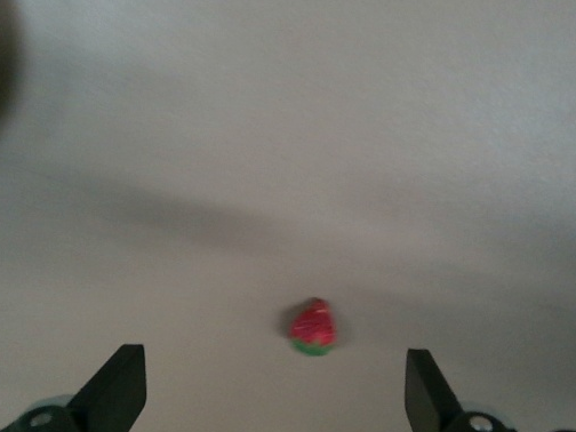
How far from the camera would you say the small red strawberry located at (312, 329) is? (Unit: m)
0.294 metres
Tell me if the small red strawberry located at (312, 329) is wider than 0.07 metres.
No
